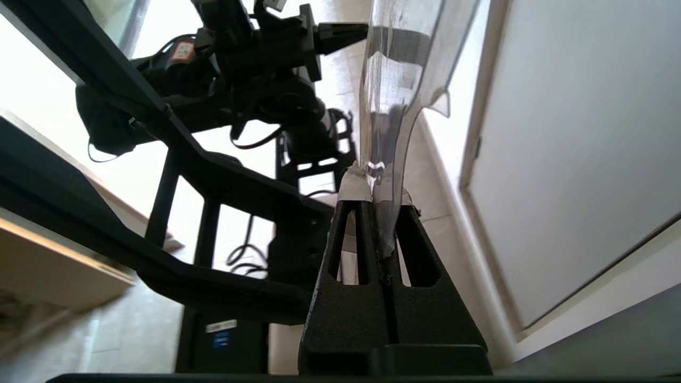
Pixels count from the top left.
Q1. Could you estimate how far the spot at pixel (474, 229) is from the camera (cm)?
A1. Somewhere near 121.8 cm.

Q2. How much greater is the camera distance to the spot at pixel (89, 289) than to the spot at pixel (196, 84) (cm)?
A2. 109.6 cm.

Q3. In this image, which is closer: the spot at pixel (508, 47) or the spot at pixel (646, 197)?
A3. The spot at pixel (646, 197), it seems.

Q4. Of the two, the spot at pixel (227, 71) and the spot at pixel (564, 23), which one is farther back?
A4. The more distant is the spot at pixel (564, 23).

